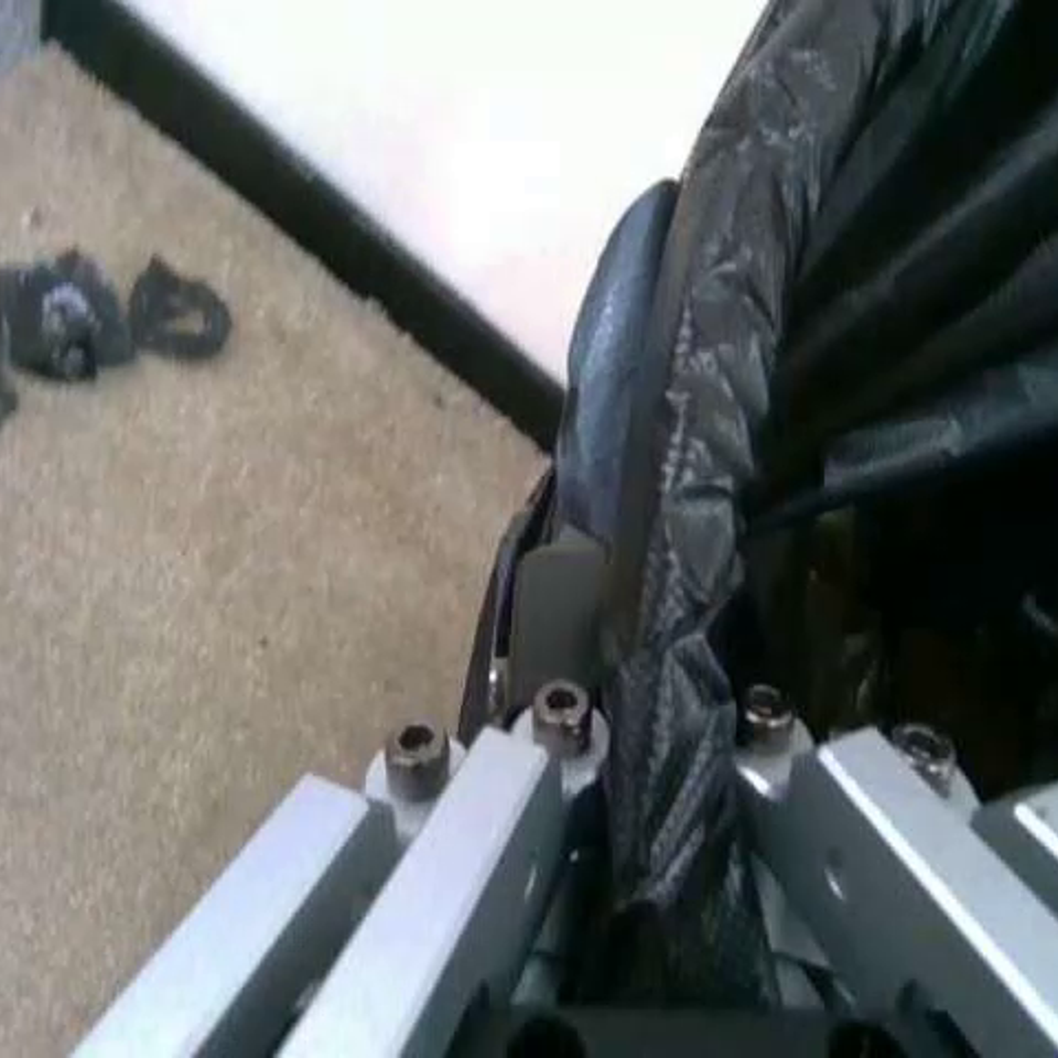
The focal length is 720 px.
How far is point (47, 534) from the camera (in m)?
0.377
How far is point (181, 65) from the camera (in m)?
0.509
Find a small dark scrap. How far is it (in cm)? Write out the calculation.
Position in the image: (179, 318)
Endpoints: (158, 352), (198, 281)
Apparent size = sqrt((198 - 158)**2 + (352 - 281)**2) = 81 px
Real size ~ 5.3 cm
Depth = focal length * real size / apparent size = 720 * 5.3 / 81 = 47.1 cm
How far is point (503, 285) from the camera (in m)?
0.546
